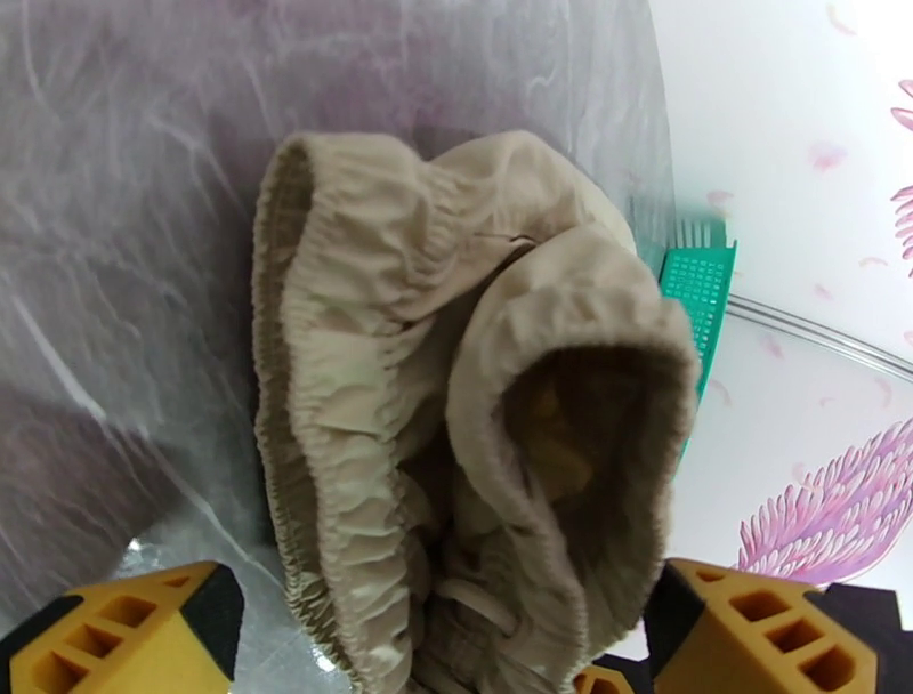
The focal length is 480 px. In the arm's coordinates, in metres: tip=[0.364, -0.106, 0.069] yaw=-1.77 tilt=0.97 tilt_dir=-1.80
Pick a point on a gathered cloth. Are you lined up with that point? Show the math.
Gathered cloth: at (401, 344)
Spot straight below the gripper: (263, 476)
Gap right in the image ~ 0.014 m
Gap up in the image ~ 0.045 m
Image right, in the arm's axes = (cos(yaw), sin(yaw)) = (cos(-1.77), sin(-1.77)) = (-0.198, -0.980)
Image up, in the arm's axes = (-sin(yaw), cos(yaw)) = (0.980, -0.198)
Move = gap right * image right + gap up * image up = 0.014 * (-0.198, -0.980) + 0.045 * (0.980, -0.198) = (0.041, -0.023) m
New position = tip + move = (0.364, -0.106) + (0.041, -0.023) = (0.405, -0.129) m
Length of the move = sqrt(0.041**2 + (-0.023)**2) = 0.047 m
Lined up (within 0.02 m)? 0.047 >= 0.02, so no
